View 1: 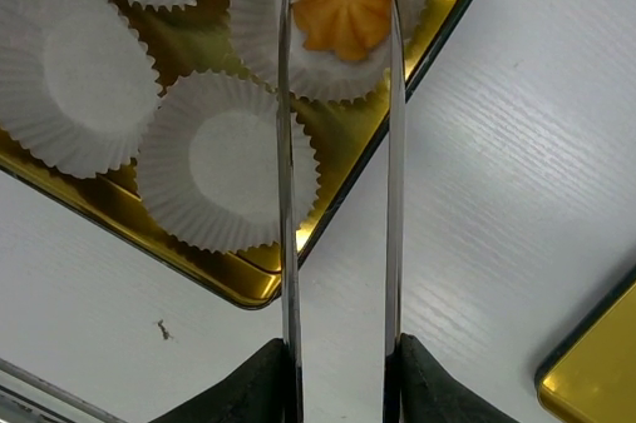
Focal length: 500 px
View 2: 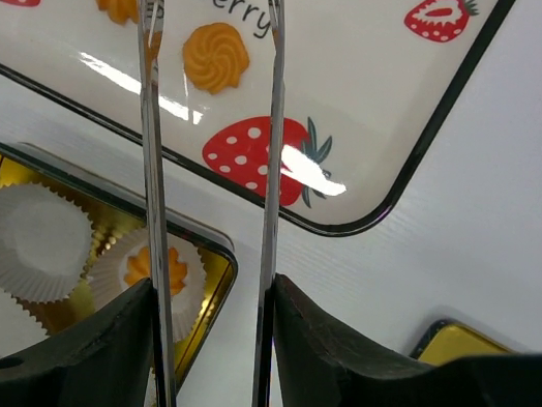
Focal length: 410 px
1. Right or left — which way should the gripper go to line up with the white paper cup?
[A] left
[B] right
[A] left
